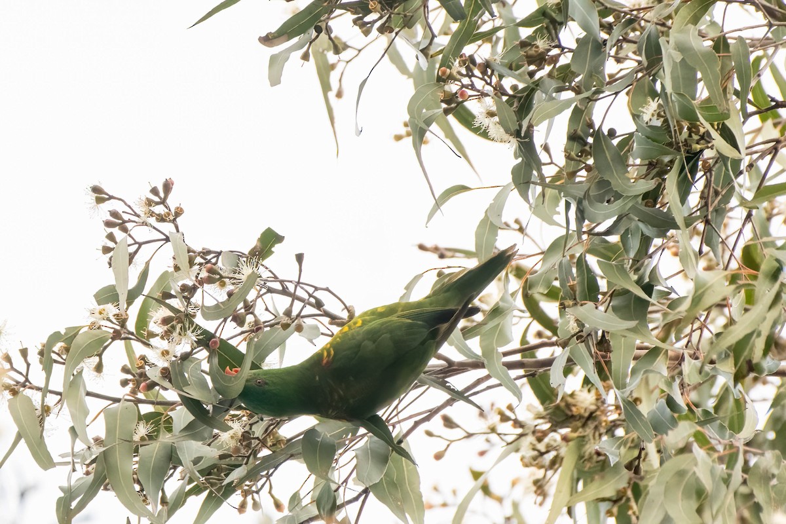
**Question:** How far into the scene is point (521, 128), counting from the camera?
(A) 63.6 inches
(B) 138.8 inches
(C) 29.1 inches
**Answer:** (C) 29.1 inches

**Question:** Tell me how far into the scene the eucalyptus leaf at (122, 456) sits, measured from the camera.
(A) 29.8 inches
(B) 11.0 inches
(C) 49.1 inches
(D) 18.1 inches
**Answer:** (A) 29.8 inches

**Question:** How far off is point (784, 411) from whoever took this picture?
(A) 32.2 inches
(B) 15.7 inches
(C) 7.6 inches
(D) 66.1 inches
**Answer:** (A) 32.2 inches

